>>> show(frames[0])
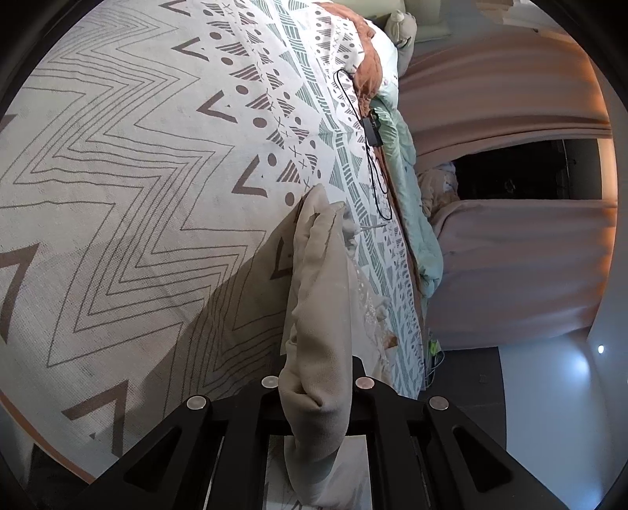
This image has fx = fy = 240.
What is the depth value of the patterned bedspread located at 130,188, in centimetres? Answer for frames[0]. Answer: about 9.9 cm
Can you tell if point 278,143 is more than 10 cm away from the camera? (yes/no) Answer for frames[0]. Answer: yes
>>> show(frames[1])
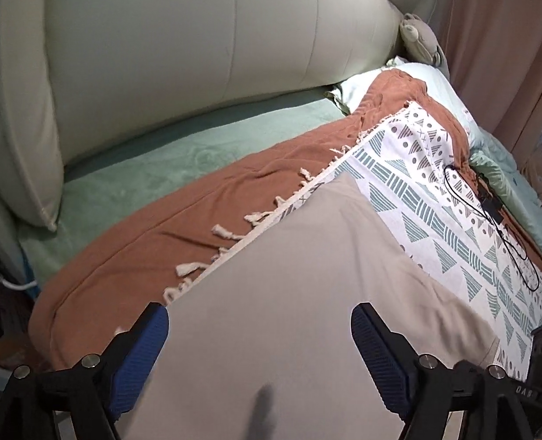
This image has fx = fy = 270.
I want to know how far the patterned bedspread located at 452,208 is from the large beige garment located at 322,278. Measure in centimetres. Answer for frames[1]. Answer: about 49.1 cm
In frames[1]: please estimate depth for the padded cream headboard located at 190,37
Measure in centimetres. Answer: about 26.4 cm
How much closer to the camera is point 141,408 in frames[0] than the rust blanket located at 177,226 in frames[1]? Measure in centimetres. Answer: 18.0 cm
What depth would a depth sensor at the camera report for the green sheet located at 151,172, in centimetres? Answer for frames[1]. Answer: about 31.6 cm
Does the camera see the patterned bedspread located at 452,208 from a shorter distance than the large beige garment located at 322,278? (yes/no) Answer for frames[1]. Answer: no
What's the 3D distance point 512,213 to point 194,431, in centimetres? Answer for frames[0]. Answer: about 180.7 cm
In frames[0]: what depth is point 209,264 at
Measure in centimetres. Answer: about 14.8 cm
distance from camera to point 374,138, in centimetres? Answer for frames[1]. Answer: about 54.5 cm
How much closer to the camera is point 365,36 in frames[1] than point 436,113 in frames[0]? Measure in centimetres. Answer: 49.3 cm
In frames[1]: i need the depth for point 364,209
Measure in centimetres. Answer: about 33.7 cm
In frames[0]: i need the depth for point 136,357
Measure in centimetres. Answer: about 9.4 cm
